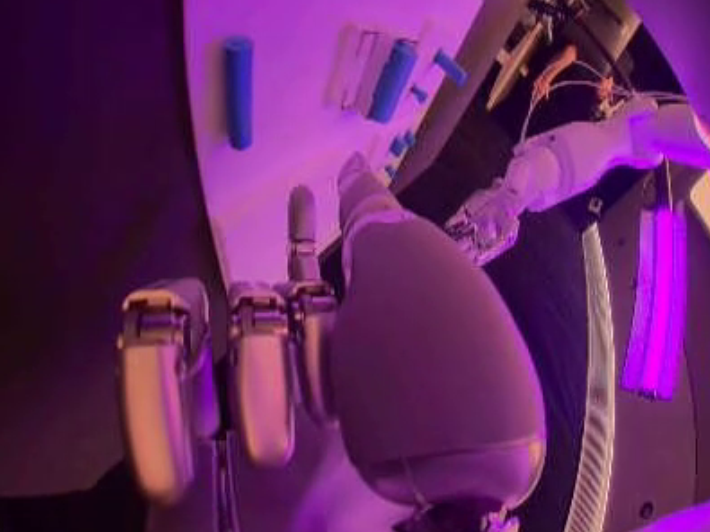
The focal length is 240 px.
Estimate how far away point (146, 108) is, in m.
0.081
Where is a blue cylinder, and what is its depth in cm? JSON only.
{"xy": [238, 51], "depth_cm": 8.4}
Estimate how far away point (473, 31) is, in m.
0.299
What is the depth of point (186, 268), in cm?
17.2
